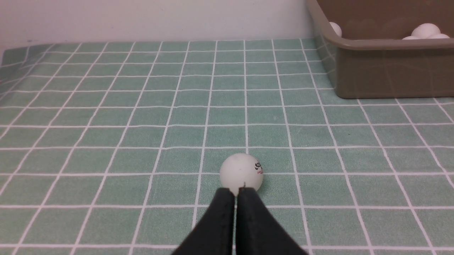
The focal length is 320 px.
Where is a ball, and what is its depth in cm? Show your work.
Pixel: (242, 169)
Edge pixels: (220, 179), (262, 167)
Apparent size = √((262 − 220)² + (179 − 167)²) = 44 px
True size ≈ 3.8 cm
Depth = focal length × true size ÷ apparent size = 320 × 3.8 ÷ 44 = 27.6 cm
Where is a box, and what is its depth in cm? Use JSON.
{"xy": [382, 66], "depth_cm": 34.9}
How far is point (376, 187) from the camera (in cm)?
28.8
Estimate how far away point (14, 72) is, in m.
0.472
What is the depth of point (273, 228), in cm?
8.6
